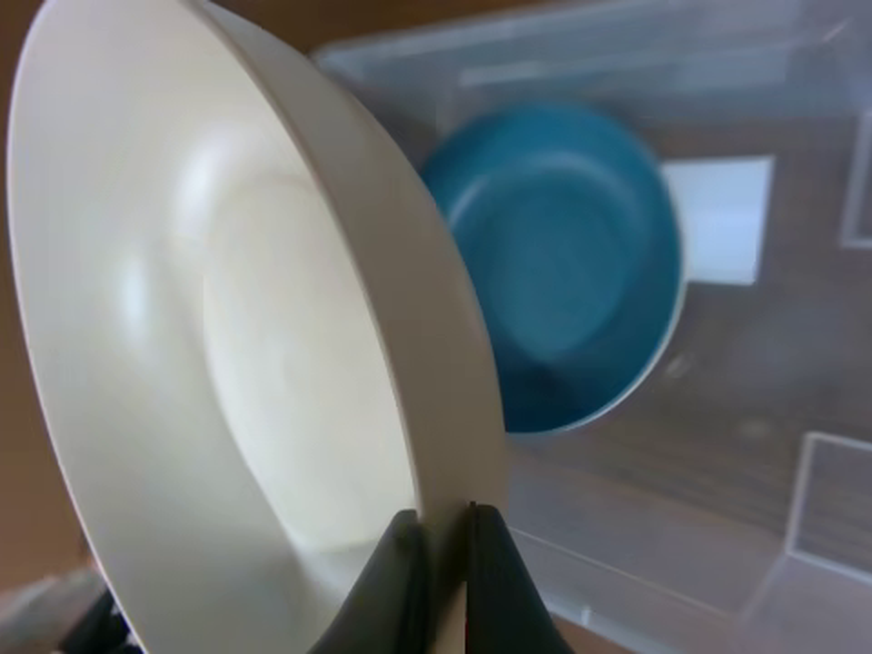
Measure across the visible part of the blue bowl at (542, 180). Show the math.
Real size: about 19.1 cm
Edges: (519, 105), (618, 401)
Size in pixels = sqrt((618 - 519)^2 + (401 - 105)^2) = 312 px
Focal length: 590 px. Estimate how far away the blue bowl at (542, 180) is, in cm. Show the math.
Distance from the camera = focal length * real size / size in pixels = 590 * 19.1 / 312 = 36.1 cm
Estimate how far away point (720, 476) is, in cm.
35.2
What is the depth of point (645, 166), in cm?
33.1
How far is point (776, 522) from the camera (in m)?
0.334
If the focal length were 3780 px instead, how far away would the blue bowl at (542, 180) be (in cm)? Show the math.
Distance from the camera = focal length * real size / size in pixels = 3780 * 19.1 / 312 = 231.4 cm
